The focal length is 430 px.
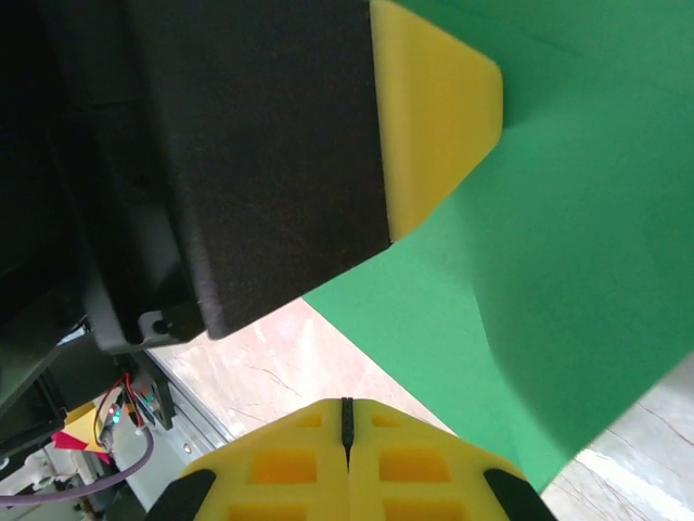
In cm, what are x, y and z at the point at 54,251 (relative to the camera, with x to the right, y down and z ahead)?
(-4.7, -0.2, 6.9)

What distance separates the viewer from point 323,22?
0.057m

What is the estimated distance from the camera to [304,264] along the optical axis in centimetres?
6.9

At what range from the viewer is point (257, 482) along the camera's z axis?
6.6cm

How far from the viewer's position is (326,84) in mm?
60

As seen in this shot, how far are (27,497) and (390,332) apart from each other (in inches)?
14.91

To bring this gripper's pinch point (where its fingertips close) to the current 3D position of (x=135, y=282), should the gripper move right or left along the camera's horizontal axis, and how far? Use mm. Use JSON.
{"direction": "left", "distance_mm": 39}

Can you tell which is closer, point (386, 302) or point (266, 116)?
point (266, 116)

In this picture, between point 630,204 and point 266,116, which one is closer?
point 266,116

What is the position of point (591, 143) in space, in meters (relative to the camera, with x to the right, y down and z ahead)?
(0.048, -0.023, 0.081)

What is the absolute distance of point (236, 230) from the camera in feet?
0.212

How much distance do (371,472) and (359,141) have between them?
49 mm

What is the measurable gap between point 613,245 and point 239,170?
7.4 cm

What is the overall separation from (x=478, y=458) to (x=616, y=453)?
5.9 centimetres

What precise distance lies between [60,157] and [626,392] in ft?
0.389

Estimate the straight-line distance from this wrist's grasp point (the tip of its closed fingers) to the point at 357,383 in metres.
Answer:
0.074

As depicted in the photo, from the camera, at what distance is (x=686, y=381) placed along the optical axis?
0.084m

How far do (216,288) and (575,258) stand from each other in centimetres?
7.4

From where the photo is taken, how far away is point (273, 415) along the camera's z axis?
0.764 ft

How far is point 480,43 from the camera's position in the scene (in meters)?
0.088

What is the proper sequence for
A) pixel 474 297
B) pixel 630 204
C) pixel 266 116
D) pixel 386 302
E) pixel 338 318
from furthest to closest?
pixel 338 318 > pixel 386 302 > pixel 474 297 > pixel 630 204 > pixel 266 116

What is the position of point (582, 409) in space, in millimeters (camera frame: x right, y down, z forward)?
(58, 36, 103)

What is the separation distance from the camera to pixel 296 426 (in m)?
0.077

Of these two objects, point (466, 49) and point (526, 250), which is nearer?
point (466, 49)

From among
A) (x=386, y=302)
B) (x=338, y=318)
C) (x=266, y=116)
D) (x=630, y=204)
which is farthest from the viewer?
(x=338, y=318)

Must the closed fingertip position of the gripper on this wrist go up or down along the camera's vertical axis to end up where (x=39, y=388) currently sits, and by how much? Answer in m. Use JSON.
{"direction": "down", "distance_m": 0.073}

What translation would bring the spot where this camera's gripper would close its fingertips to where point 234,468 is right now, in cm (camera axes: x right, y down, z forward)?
(-1.8, -0.4, -2.9)
